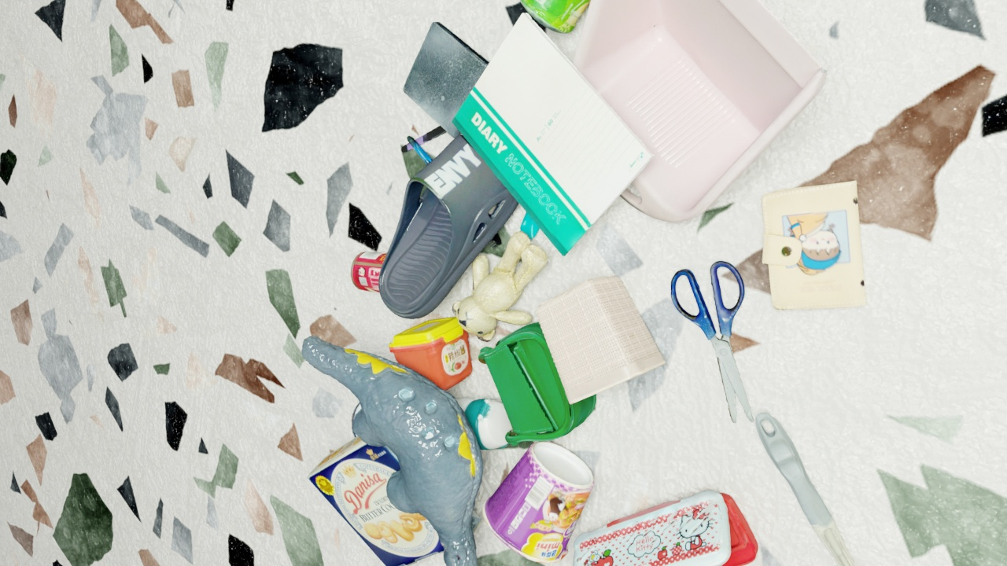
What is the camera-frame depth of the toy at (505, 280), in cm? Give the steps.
Opposite edges: (525, 234), (478, 338)
Actual span across the line of sight: about 13.5 cm
Span in pixels = sqrt((525 - 478)^2 + (338 - 234)^2) = 114 px
Focal length: about 720 px
Distance from the camera = focal length * actual span / span in pixels = 720 * 13.5 / 114 = 85.3 cm
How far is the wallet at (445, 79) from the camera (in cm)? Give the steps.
Opposite edges: (435, 22), (454, 137)
Actual span across the line of sight: about 14.1 cm
Span in pixels = sqrt((454 - 435)^2 + (137 - 22)^2) = 117 px
Distance from the camera = focal length * actual span / span in pixels = 720 * 14.1 / 117 = 86.8 cm
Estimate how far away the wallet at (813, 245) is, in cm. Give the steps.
Opposite edges: (815, 185), (815, 309)
Actual span across the line of sight: about 11.6 cm
Span in pixels = 309 - 185 = 124 px
Distance from the camera = focal length * actual span / span in pixels = 720 * 11.6 / 124 = 67.4 cm
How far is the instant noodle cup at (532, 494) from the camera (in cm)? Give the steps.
Opposite edges: (580, 458), (509, 548)
Actual span across the line of sight: about 13.2 cm
Span in pixels = sqrt((580 - 509)^2 + (548 - 458)^2) = 115 px
Distance from the camera = focal length * actual span / span in pixels = 720 * 13.2 / 115 = 82.6 cm
